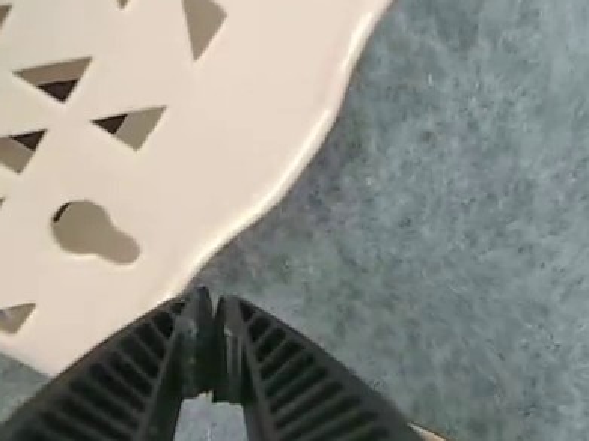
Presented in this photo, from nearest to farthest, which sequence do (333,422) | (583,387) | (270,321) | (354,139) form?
(333,422), (270,321), (354,139), (583,387)

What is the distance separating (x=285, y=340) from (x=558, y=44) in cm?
16.3

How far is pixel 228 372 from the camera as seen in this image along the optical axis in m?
0.121

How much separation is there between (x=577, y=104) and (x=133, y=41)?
16.8 cm

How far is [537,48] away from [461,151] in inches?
1.63

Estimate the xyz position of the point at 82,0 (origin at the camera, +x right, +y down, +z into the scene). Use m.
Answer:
(-0.038, -0.040, 0.121)

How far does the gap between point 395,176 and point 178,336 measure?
0.405 ft

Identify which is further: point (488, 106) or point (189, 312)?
point (488, 106)

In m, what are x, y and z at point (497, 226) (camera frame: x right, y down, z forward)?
(0.070, 0.002, 0.238)

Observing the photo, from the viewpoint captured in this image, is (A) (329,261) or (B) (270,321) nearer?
(B) (270,321)

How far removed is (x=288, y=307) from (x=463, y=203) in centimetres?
6.9

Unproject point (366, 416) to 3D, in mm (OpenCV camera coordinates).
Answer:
(10, 28, 98)

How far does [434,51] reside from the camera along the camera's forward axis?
21.7 cm

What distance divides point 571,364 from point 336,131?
0.131m

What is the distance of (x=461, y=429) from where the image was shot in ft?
0.828

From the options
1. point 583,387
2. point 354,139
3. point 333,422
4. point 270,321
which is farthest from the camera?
point 583,387

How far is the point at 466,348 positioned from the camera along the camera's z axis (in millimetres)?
246

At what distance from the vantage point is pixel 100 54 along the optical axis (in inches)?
4.95

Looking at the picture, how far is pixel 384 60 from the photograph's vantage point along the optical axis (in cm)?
21.3

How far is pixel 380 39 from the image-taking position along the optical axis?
0.212 metres

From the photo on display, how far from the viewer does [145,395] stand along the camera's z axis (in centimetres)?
10.4

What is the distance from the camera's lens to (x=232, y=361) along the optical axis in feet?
0.394
